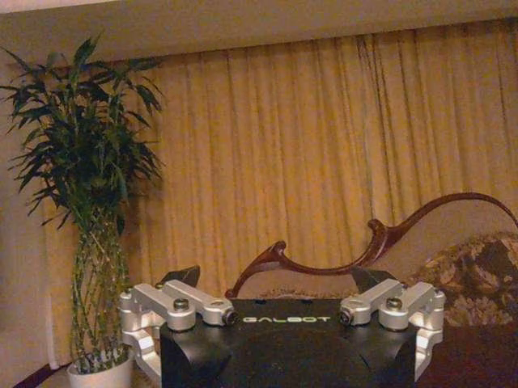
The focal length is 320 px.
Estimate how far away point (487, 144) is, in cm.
234.9
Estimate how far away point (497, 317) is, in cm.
143.7
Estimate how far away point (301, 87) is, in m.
2.420
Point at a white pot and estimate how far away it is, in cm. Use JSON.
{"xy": [116, 376], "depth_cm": 168.1}
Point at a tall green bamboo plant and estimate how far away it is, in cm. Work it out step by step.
Position in the image: (83, 149)
Edges: (75, 53), (113, 365)
Span in pixels = √((113 - 75)² + (365 - 53)²) = 314 px
Physical span ≈ 171.0 cm
Distance from the camera = focal length × physical span / span in pixels = 320 × 171.0 / 314 = 174.3 cm
